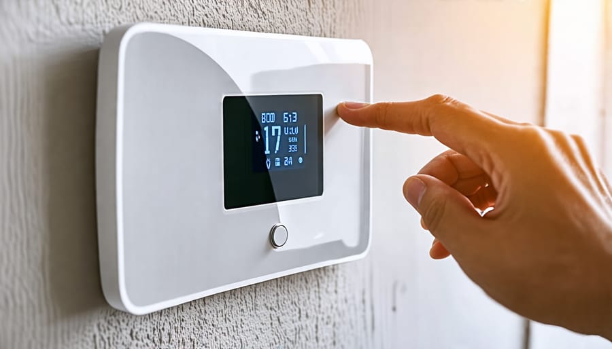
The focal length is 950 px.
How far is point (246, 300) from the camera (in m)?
0.396
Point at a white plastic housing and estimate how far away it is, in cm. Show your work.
Position in the image: (188, 161)
Edge pixels: (102, 286), (330, 39)
Size in the image = √((330 − 102)² + (286 − 39)²) = 336 px
Real size ≈ 12.5 cm
Depth = focal length × real size / size in the image = 950 × 12.5 / 336 = 35.3 cm
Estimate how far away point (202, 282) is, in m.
0.357
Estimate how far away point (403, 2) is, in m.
0.448
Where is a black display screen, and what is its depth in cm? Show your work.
Position in the image: (272, 149)
Edge pixels: (247, 206), (294, 94)
Size in the image = √((294 − 247)² + (206 − 94)²) = 121 px
Real size ≈ 4.8 cm
Depth = focal length × real size / size in the image = 950 × 4.8 / 121 = 37.7 cm
